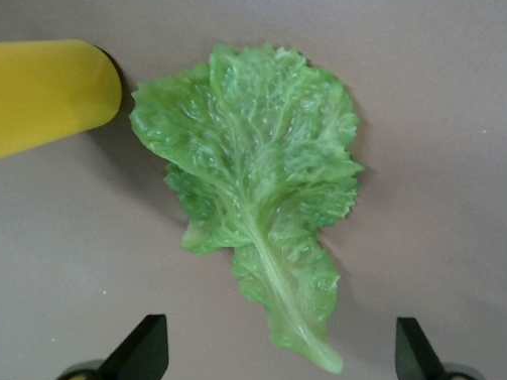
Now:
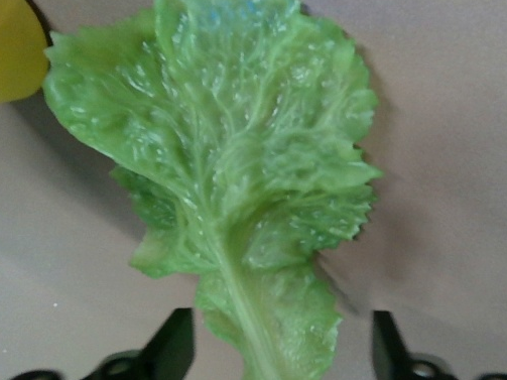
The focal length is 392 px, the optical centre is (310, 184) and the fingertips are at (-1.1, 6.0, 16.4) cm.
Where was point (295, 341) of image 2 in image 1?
[308, 292]
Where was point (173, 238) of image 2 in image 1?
[213, 225]
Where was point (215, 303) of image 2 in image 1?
[248, 269]
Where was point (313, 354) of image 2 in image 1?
[321, 302]
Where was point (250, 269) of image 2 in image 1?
[274, 241]
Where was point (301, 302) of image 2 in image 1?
[311, 265]
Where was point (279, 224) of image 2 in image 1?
[292, 209]
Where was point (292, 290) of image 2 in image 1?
[304, 257]
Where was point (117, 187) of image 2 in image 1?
[167, 191]
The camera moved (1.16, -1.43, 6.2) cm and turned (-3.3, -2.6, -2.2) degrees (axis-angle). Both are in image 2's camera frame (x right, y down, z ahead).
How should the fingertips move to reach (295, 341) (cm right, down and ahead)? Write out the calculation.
Same point in image 1: (308, 292)
Lens distortion: small
Corrected for the turn = (308, 292) rotated by (3.3, 2.6, 2.2) degrees = (322, 268)
Disparity in y = 268 − 341 = -73 px
Pixels from centre = 268 − 184 = 84 px
Depth = (focal length × move down − pixels from centre × move ahead) ÷ disparity = (392 × (-1.43) − 84 × 6.2) ÷ (-73) = (-560.56 − 520.8) ÷ (-73) = -1081.36 ÷ (-73) = 14.8 cm
Right of the camera = (x − centre x) × depth ÷ focal length = (295 − 310) × 14.8 ÷ 392 = -0.6 cm
Down from the camera = (y − centre y) × depth ÷ focal length = (341 − 184) × 14.8 ÷ 392 = 5.9 cm
Offset = (right, down, depth) − fingertips = (-0.6, 5.9, 14.8) − (-1.1, 6.0, 16.4) = (0.5, -0.1, -1.6) cm
Between the fingers? yes
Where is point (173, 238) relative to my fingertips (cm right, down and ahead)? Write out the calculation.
Same point in image 1: (213, 225)
Lens distortion: small
Corrected for the turn = (213, 225) rotated by (3.3, 2.6, 2.2) degrees = (231, 199)
Disparity in x = 231 − 173 = 58 px
Pixels from centre = 231 − 310 = -79 px
Depth = (focal length × move right − pixels from centre × move ahead) ÷ disparity = (392 × 1.16 − (-79) × 6.2) ÷ 58 = (454.72 − (-489.8)) ÷ 58 = 944.52 ÷ 58 = 16.3 cm
Right of the camera = (x − centre x) × depth ÷ focal length = (173 − 310) × 16.3 ÷ 392 = -5.7 cm
Down from the camera = (y − centre y) × depth ÷ focal length = (238 − 184) × 16.3 ÷ 392 = 2.2 cm
Offset = (right, down, depth) − fingertips = (-5.7, 2.2, 16.3) − (-1.1, 6.0, 16.4) = (-4.6, -3.8, -0.1) cm
Between the fingers? no
